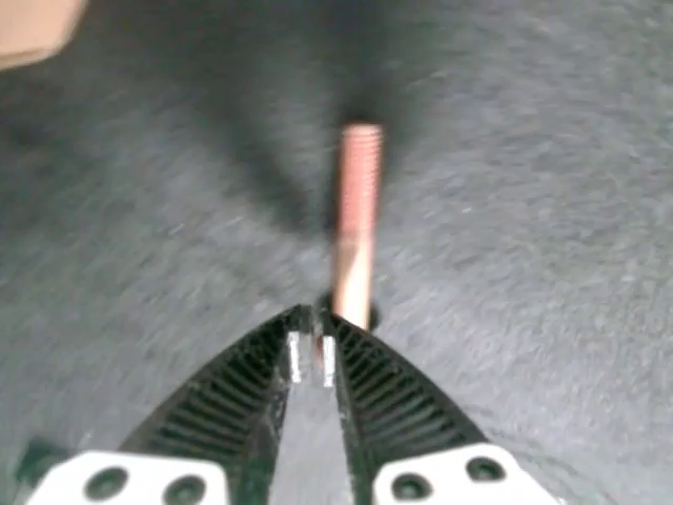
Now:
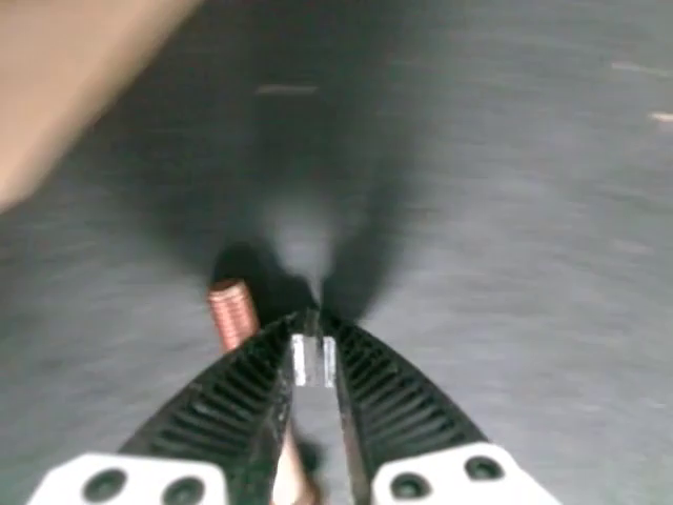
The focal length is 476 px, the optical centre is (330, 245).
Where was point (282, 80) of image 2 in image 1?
out of view
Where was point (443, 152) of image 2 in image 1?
out of view
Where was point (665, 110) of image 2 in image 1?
out of view
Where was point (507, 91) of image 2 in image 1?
out of view
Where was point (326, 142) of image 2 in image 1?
out of view
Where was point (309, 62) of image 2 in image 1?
out of view
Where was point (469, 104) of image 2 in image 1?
out of view
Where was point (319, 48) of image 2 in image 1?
out of view
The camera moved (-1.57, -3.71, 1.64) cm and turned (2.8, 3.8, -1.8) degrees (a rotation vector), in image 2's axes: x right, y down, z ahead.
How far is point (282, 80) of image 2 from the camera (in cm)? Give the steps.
Same point in image 1: out of view, so can't triangulate
Depth by eye ≈ 10.4 cm
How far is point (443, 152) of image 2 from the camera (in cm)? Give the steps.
Same point in image 1: out of view, so can't triangulate
Depth by eye ≈ 10.9 cm
